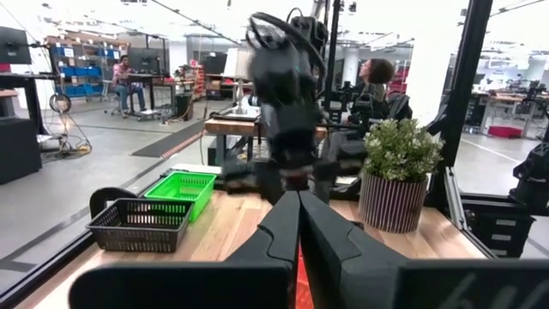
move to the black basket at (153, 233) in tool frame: 0.22 meters to the left / 0.22 meters down / 0.29 meters forward
